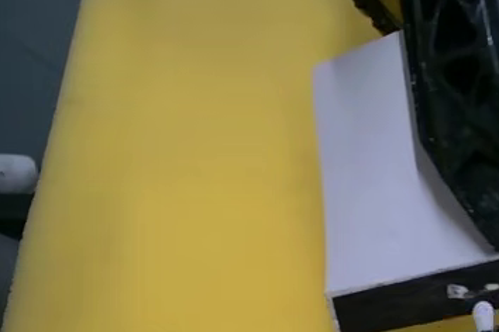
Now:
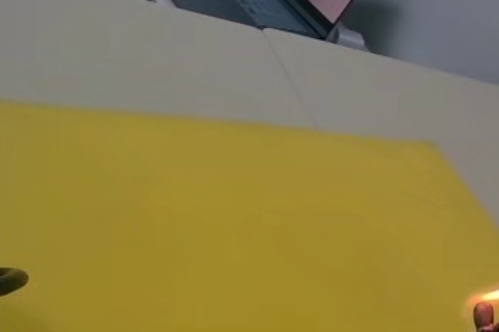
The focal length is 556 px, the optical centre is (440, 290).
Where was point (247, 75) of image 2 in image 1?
out of view
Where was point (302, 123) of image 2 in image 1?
out of view
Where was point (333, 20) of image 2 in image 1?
out of view
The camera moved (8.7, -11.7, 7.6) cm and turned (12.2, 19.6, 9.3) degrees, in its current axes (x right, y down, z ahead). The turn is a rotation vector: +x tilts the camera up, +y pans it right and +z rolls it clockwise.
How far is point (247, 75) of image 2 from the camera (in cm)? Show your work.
In image 1: out of view, so can't triangulate
Depth by eye ~ 48.3 cm
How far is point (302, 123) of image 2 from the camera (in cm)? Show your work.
In image 1: out of view, so can't triangulate
Depth by eye ~ 46.6 cm
